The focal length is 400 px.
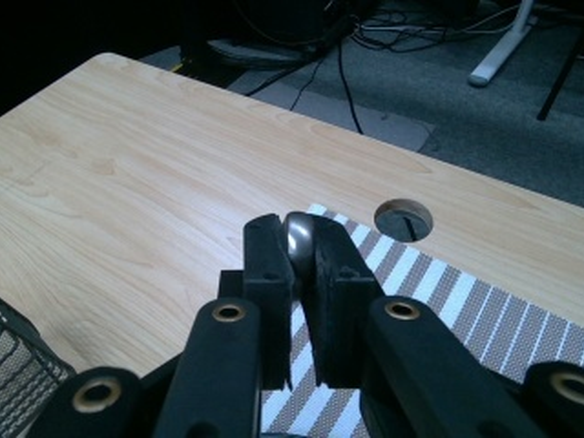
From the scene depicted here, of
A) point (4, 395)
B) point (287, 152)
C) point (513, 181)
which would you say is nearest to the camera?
point (4, 395)

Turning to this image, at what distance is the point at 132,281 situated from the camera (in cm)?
33.9

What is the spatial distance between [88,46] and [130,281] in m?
1.37

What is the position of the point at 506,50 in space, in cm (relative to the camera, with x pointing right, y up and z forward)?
(81.4, 64.6, 158.4)

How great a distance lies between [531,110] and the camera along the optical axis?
141.0 centimetres

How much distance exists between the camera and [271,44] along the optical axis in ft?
5.53

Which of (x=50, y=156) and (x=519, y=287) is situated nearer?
(x=519, y=287)

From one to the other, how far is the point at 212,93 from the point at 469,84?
1317 mm

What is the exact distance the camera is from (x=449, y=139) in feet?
4.45

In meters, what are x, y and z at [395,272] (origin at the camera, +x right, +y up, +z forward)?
(0.082, -0.043, 0.327)

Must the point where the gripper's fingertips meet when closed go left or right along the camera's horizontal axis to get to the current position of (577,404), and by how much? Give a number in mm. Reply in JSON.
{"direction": "right", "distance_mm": 38}

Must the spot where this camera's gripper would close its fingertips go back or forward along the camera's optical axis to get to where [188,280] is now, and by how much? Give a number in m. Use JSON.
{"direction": "forward", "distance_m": 0.223}

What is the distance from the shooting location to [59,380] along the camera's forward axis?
0.29m

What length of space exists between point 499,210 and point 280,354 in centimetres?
33.7

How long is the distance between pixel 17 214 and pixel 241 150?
0.831ft

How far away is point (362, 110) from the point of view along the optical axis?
149.2 centimetres

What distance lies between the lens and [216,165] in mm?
424

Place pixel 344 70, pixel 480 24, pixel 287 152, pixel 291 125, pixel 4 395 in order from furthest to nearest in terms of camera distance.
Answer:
pixel 480 24 → pixel 344 70 → pixel 291 125 → pixel 287 152 → pixel 4 395

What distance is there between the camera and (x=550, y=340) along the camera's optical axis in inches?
11.29

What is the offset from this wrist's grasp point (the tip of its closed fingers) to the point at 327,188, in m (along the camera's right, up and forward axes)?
(0.035, 0.036, 0.277)

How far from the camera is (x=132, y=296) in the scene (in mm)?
330

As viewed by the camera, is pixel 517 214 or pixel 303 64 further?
pixel 303 64

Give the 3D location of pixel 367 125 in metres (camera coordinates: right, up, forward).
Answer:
(0.265, 0.334, 1.436)

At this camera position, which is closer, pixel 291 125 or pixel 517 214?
pixel 517 214

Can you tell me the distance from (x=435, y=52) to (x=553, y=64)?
1.374 feet

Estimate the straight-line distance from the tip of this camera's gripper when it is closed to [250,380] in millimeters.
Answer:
62

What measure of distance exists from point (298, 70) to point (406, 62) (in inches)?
17.21
